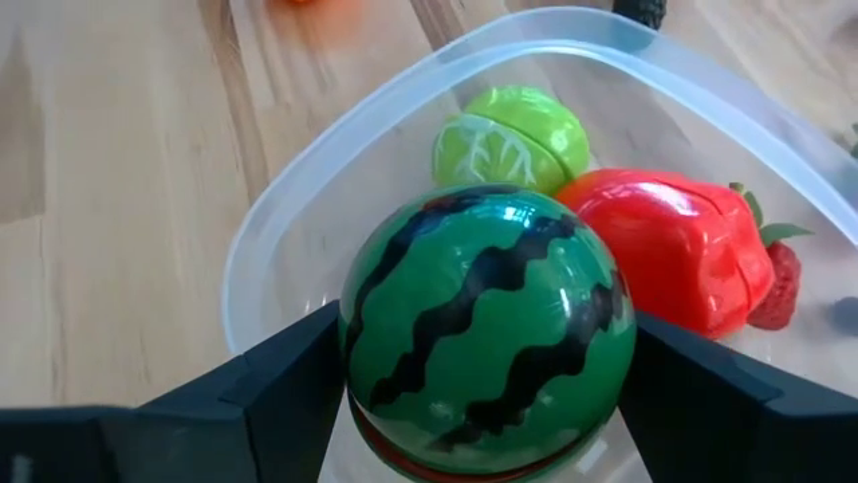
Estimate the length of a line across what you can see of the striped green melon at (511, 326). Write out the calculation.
Real span ≈ 5.1 cm
Endpoints: (341, 344), (631, 314)
Apparent span = √((631 - 341)² + (344 - 314)²) = 292 px
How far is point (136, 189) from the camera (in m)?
0.179
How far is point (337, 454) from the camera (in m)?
0.143
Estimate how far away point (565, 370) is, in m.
0.067
